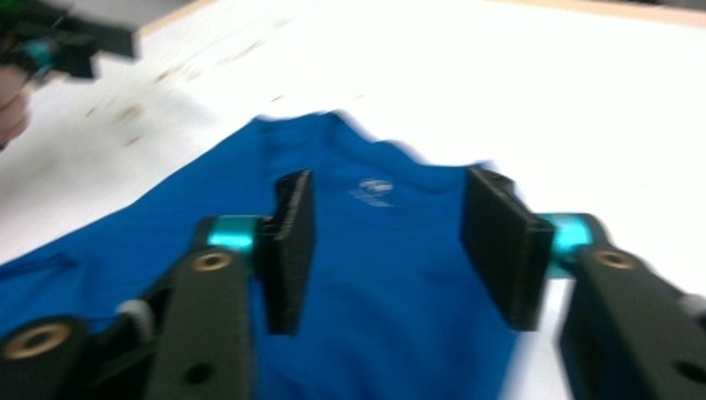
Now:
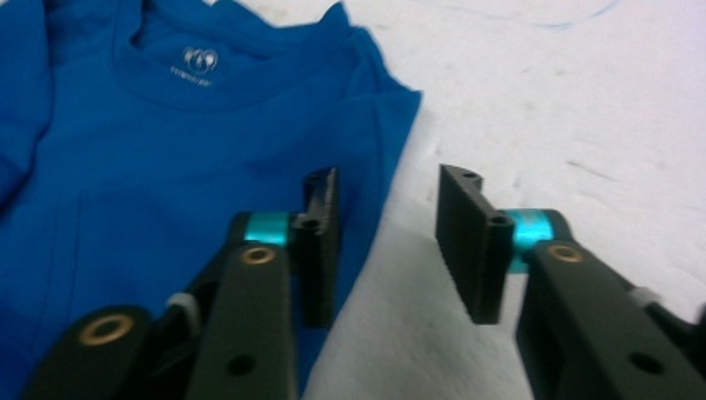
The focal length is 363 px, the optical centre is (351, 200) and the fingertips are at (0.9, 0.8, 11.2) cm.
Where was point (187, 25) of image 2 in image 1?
[360, 159]
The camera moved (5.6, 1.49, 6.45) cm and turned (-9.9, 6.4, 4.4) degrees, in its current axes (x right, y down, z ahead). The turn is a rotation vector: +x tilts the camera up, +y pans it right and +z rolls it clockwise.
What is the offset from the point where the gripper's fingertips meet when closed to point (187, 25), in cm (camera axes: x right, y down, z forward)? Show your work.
In image 1: (360, 159)
Lens distortion: small
Without the rotation = (360, 159) rotated by (9.9, -6.4, -4.4) degrees = (313, 94)
Disparity in x = 313 − 187 = 126 px
Pixels from centre = 313 − 351 = -38 px
Depth = (focal length × move right − pixels from centre × move ahead) ÷ disparity = (363 × 5.6 − (-38) × 6.45) ÷ 126 = (2032.8 − (-245.1)) ÷ 126 = 2277.9 ÷ 126 = 18.1 cm
Right of the camera = (x − centre x) × depth ÷ focal length = (187 − 351) × 18.1 ÷ 363 = -8.2 cm
Down from the camera = (y − centre y) × depth ÷ focal length = (25 − 200) × 18.1 ÷ 363 = -8.7 cm
From the fingertips = (right, down, depth) − fingertips = (-8.2, -8.7, 18.1) − (0.9, 0.8, 11.2) = (-9.1, -9.5, 6.9) cm
Between the fingers? no
